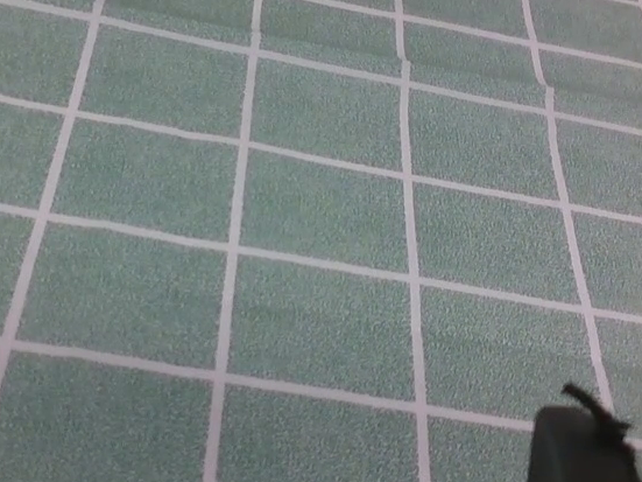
Along the camera's viewing axis, the point at (48,276) is 25 cm out.
Of the point at (170,300) and the point at (482,68), the camera is farther from the point at (482,68).
In this photo, of the point at (336,135) and the point at (263,410), the one closer to the camera is the point at (263,410).
The z-distance from the camera to the point at (164,344) is 25 cm.
The depth of the point at (416,304) is 28 cm.
